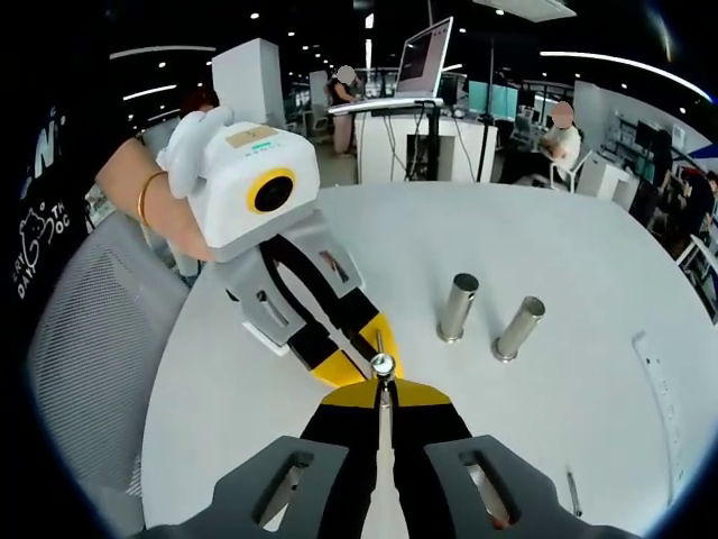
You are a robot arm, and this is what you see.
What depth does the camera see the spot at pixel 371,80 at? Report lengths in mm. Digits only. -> 3381
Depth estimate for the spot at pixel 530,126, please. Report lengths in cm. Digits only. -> 279.9
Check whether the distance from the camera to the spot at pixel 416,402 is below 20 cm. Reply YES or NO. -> YES
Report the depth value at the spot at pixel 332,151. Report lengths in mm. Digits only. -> 3748
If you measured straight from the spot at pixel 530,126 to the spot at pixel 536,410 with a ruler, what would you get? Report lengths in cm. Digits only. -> 449.7
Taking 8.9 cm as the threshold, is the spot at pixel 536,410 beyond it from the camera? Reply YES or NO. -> YES
